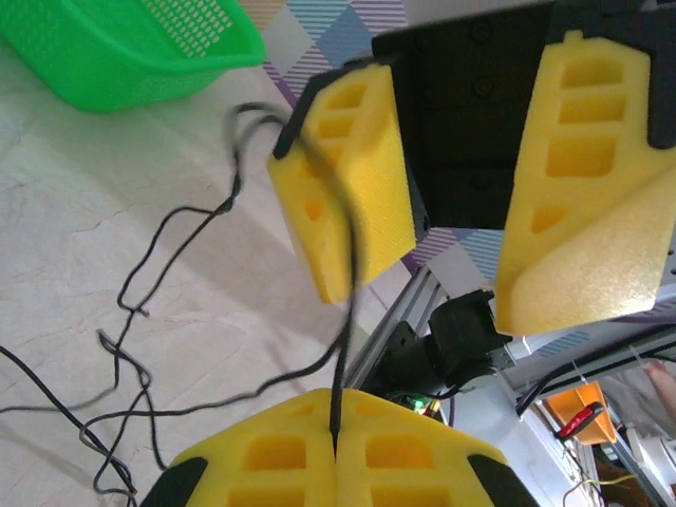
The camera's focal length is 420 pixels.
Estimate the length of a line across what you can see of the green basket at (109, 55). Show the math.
True span ~ 22.2 cm
Edges: (21, 55), (263, 55)
Span in pixels = 263 - 21 = 242 px
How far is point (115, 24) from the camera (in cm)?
45.3
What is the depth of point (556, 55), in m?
0.091
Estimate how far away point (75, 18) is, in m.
0.275
